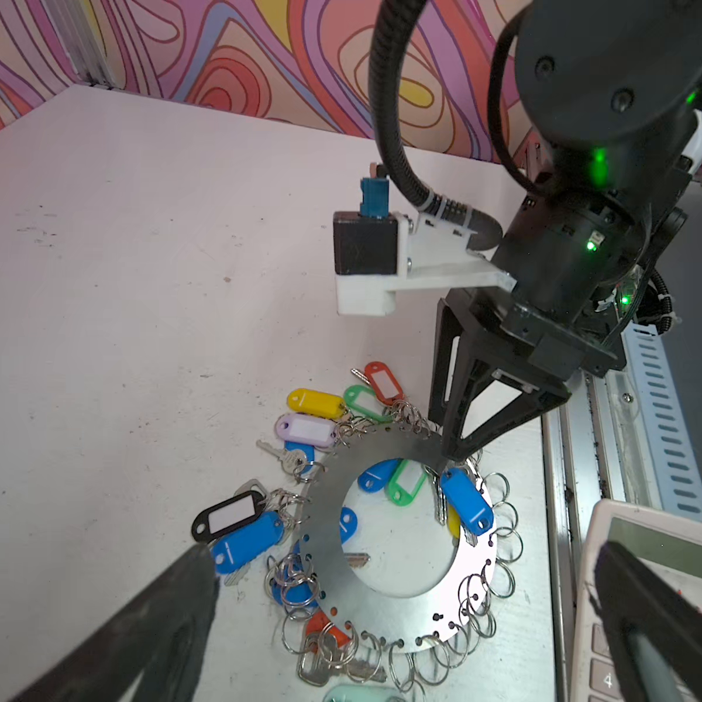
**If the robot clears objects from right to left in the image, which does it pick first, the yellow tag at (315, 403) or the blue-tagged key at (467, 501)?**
The blue-tagged key.

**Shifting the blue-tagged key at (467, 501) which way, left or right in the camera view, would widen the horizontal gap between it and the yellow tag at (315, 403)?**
Right.

